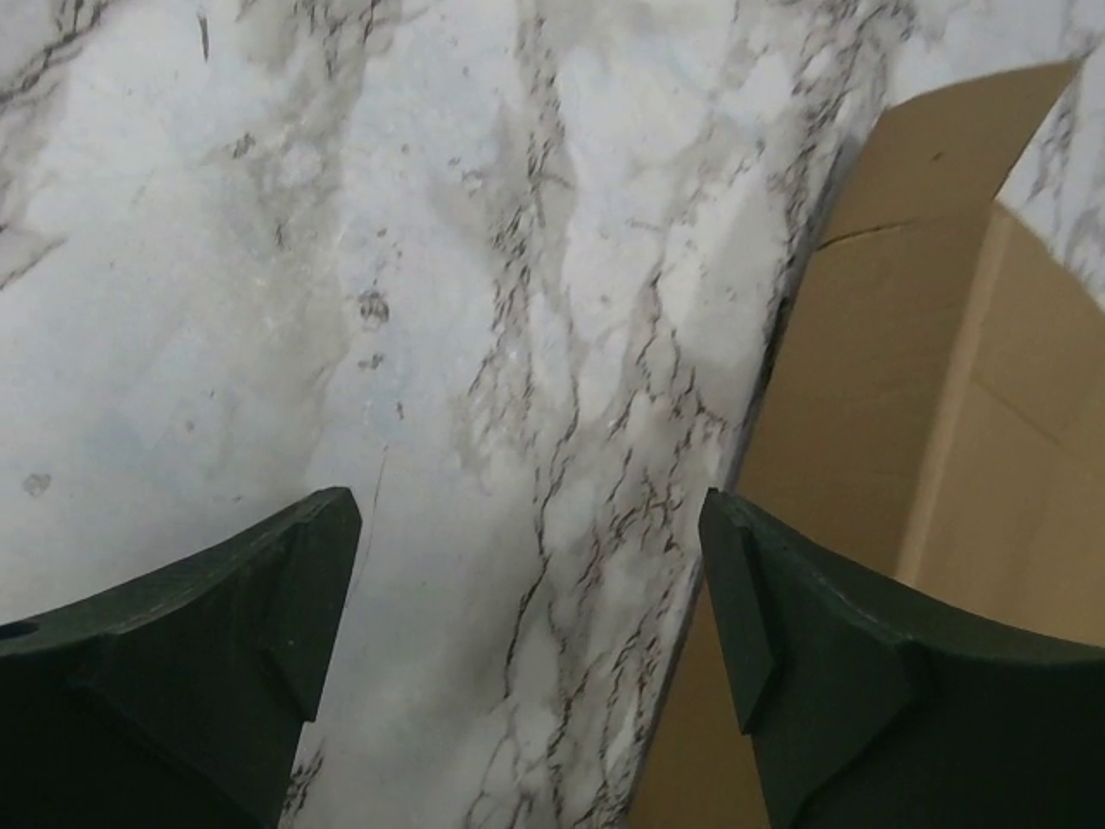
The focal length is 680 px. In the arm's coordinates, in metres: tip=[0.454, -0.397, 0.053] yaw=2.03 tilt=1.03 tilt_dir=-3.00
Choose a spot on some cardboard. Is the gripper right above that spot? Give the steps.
Cardboard: pixel (929, 432)
Spot straight below the gripper: (485, 504)
Offset right in the picture ≈ 0.094 m
Offset up in the picture ≈ 0.017 m
Picture right, in the arm's axes = (cos(yaw), sin(yaw)) = (cos(2.03), sin(2.03)) = (-0.443, 0.896)
Picture up, in the arm's axes = (-sin(yaw), cos(yaw)) = (-0.896, -0.443)
Move = offset right × picture right + offset up × picture up = 0.094 × (-0.443, 0.896) + 0.017 × (-0.896, -0.443) = (-0.057, 0.077) m
New position = tip + move = (0.454, -0.397) + (-0.057, 0.077) = (0.397, -0.320) m
Length of the move = √((-0.057)² + 0.077²) = 0.096 m
Lined up (within 0.02 m)? 0.096 ≥ 0.02, so no
